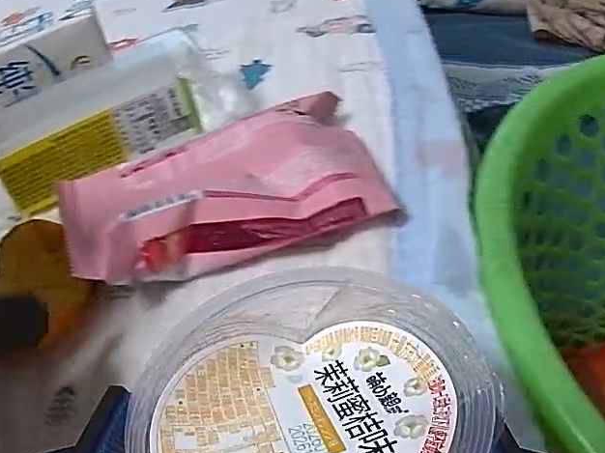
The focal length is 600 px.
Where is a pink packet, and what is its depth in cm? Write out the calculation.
Pixel: (277, 178)
Endpoints: (67, 248), (366, 148)
Size in pixels = √((366 - 67)² + (248 - 148)²) = 315 px
Real size ≈ 12.2 cm
Distance from the camera = focal length · real size / size in pixels = 600 · 12.2 / 315 = 23.2 cm
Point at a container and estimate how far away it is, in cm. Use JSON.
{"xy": [315, 426], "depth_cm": 10.2}
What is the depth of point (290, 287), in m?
0.126
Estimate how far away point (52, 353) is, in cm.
20.7
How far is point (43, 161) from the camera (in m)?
0.252
